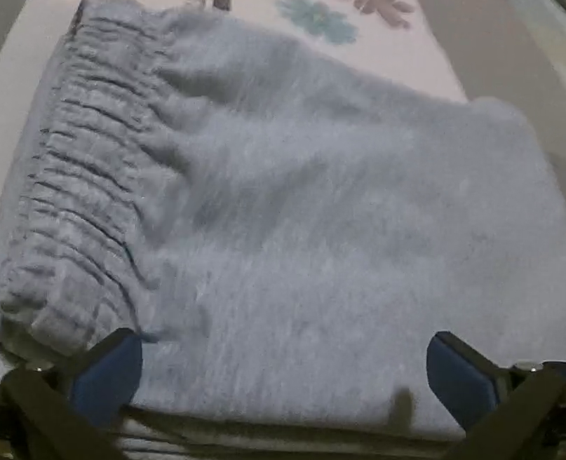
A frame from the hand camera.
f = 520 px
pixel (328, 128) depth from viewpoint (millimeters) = 248
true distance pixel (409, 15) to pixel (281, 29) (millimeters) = 186
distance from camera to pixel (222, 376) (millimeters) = 165
